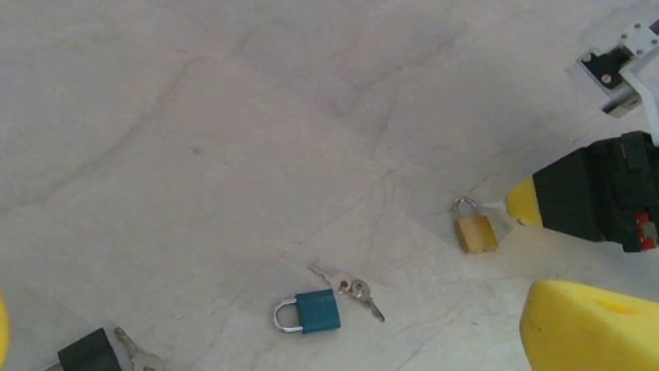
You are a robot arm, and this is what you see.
Input: how far ahead of the gripper tips is the black padlock located at (85, 369) along its axis
[cm] Return JSON.
Output: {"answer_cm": 12.9}
Input: From fingertips to the blue padlock located at (312, 311), what's the distance, in cm? Return JSON.
Output: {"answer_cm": 24.7}
Input: Q: in the gripper's own frame, how should the end effector translate to align with the black padlock located at (85, 369), in cm? Return JSON. Count left and down as positive.
Output: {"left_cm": 9.9, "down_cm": 18.1}
